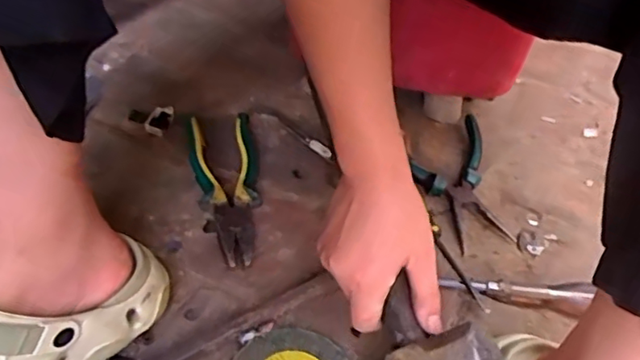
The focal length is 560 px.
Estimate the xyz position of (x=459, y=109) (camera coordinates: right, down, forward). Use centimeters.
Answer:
(16.9, -8.5, 67.8)

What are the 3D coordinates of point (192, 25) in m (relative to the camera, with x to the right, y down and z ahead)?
(-0.170, -0.206, 0.754)

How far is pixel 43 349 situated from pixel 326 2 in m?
0.290

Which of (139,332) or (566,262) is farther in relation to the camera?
(566,262)

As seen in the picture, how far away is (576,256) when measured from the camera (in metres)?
0.548

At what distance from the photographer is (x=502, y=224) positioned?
580 millimetres

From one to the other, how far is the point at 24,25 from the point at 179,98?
1.293 ft

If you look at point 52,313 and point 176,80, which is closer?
point 52,313

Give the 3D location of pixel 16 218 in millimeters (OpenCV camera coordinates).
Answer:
(-185, 24, 345)

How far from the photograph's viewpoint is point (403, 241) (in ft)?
1.329

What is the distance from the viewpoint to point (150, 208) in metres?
0.541

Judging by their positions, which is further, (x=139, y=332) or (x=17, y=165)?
(x=139, y=332)

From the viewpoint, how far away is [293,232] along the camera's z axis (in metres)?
0.536

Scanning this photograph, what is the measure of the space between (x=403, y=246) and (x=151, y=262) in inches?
7.98

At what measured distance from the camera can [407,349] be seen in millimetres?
382

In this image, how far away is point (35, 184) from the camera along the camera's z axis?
342 millimetres

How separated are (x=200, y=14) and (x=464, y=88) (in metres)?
0.384

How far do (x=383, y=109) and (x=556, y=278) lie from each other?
27.2cm

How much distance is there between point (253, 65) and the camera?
716 mm

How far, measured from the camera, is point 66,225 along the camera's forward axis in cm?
37.7

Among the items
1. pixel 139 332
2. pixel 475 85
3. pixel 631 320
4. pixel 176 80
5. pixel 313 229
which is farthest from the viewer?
pixel 176 80

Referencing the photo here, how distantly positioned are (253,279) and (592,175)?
402mm

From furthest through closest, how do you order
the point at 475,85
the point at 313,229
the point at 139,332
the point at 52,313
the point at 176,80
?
the point at 176,80
the point at 475,85
the point at 313,229
the point at 139,332
the point at 52,313
